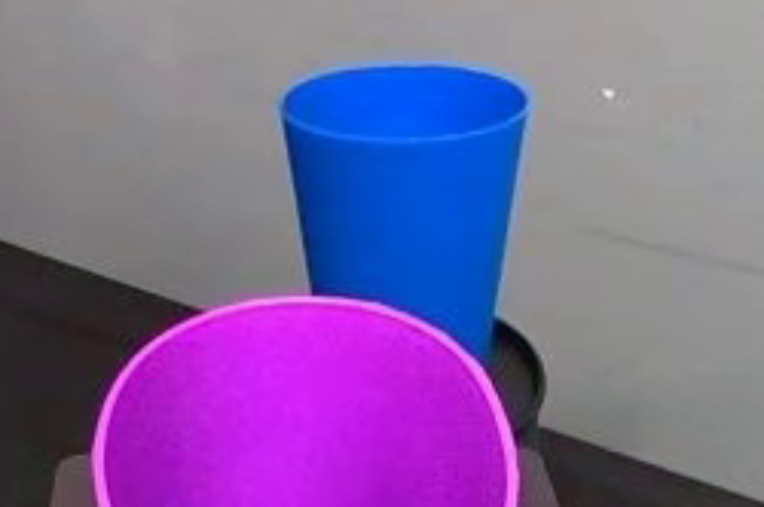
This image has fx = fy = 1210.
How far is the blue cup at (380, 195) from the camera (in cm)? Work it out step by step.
True span ≈ 5.4 cm
Endpoints: (294, 182), (508, 216)
Apparent span = sqrt((508 - 294)^2 + (216 - 182)^2) = 217 px
Depth = focal length * true span / apparent span = 1210 * 5.4 / 217 = 30.1 cm
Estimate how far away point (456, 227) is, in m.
0.291
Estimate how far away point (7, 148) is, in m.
1.098
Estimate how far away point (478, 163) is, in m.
0.286
